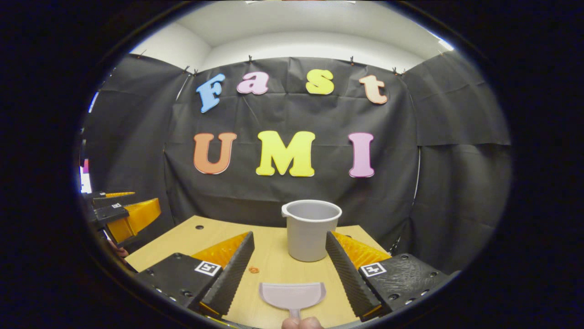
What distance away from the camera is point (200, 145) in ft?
2.735

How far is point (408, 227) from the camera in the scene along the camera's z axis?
756 millimetres

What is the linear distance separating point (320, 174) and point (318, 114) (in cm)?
45.3

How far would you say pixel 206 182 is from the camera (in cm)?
81.0

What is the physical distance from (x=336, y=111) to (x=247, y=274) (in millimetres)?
1133

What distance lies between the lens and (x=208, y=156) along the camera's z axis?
83.3 cm

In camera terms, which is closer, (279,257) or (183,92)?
(279,257)

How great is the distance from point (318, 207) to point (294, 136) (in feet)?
1.645

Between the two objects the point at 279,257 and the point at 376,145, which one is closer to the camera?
the point at 279,257

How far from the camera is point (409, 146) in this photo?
2.685 feet

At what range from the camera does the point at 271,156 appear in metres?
0.854

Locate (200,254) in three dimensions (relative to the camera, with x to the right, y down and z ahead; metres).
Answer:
(-0.075, 0.080, 0.080)

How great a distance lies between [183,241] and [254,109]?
3.242ft

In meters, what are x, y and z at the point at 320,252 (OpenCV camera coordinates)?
(0.105, 0.357, 0.451)

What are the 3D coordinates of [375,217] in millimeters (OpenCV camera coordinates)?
(554, 376, 815)

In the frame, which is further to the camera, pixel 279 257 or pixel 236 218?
pixel 236 218

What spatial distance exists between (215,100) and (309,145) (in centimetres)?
82.2

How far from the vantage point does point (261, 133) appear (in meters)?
0.869

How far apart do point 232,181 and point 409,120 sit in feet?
4.635

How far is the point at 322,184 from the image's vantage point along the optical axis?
85.0cm

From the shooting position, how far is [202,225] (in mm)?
656
